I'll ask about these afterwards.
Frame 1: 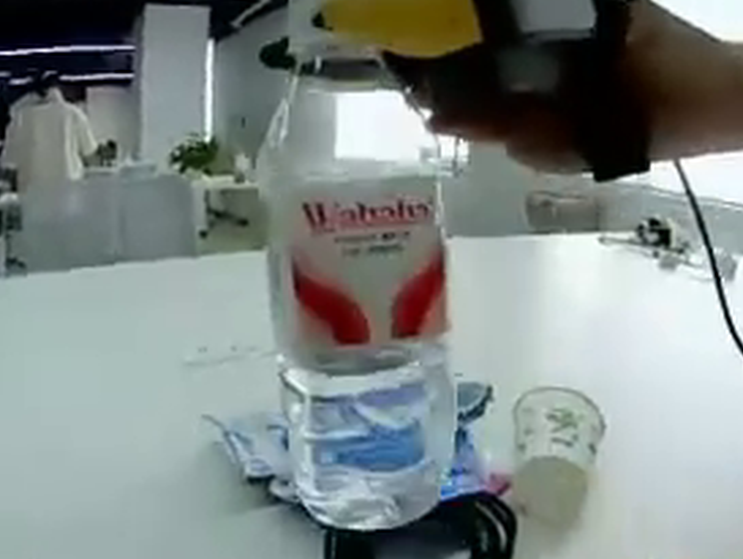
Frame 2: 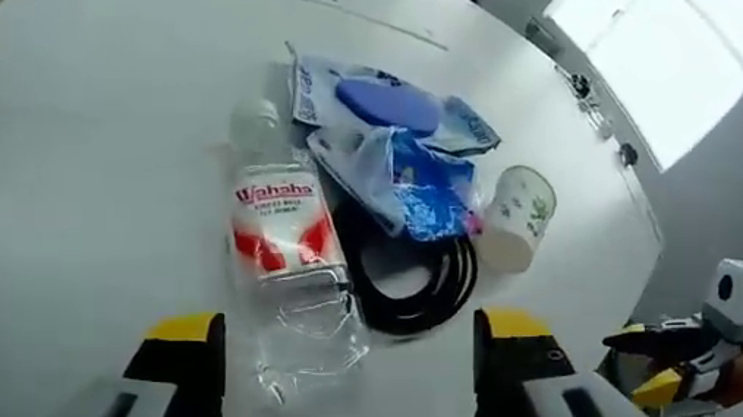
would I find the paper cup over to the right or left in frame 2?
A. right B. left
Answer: A. right
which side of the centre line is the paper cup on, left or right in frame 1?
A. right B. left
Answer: A. right
